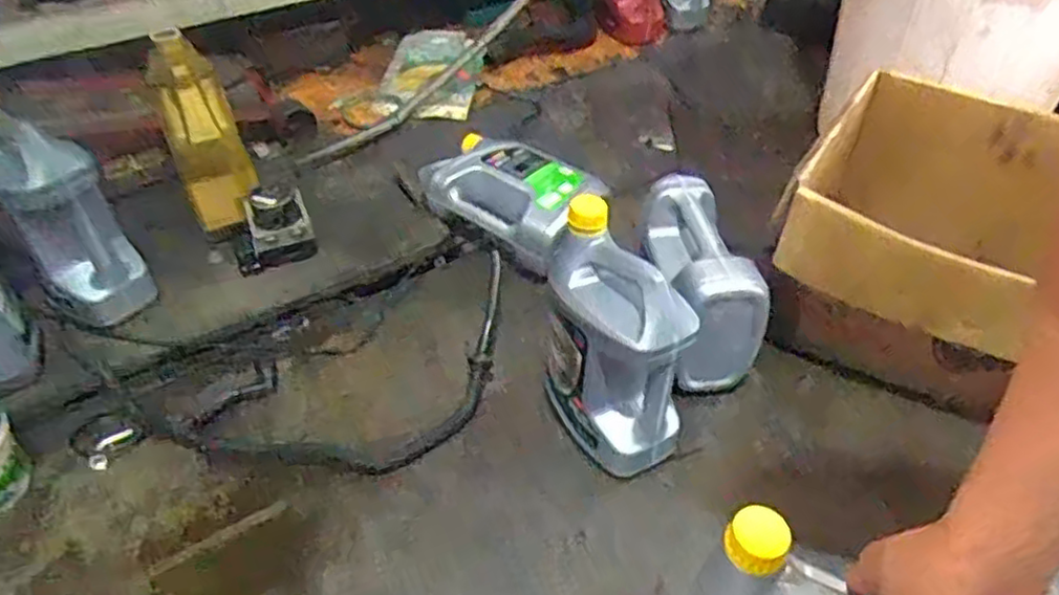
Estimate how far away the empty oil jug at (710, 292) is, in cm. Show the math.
Edges: (679, 173), (733, 388)
Actual size ≈ 30.7 cm
Size in the image = √((733 − 679)² + (388 − 173)²) = 222 px
Focal length ≈ 730 px
Distance from the camera = focal length × actual size / size in the image = 730 × 30.7 / 222 = 101.0 cm
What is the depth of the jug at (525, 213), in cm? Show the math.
Edges: (418, 170), (552, 251)
Actual size ≈ 26.1 cm
Size in the image = √((552 − 418)² + (251 − 170)²) = 157 px
Distance from the camera = focal length × actual size / size in the image = 730 × 26.1 / 157 = 121.4 cm
